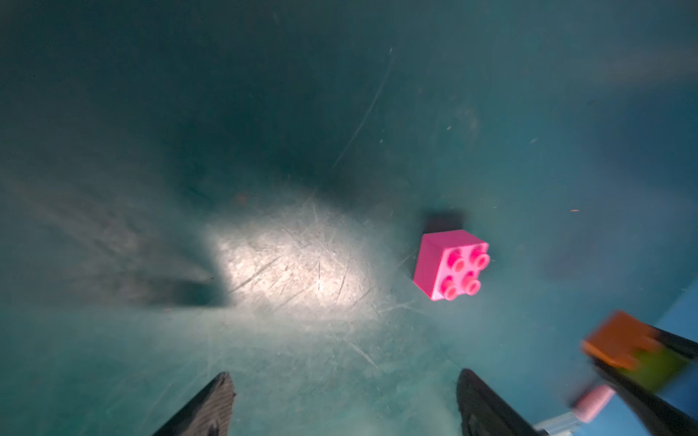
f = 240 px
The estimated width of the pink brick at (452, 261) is four centimetres.
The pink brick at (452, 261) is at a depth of thirteen centimetres.
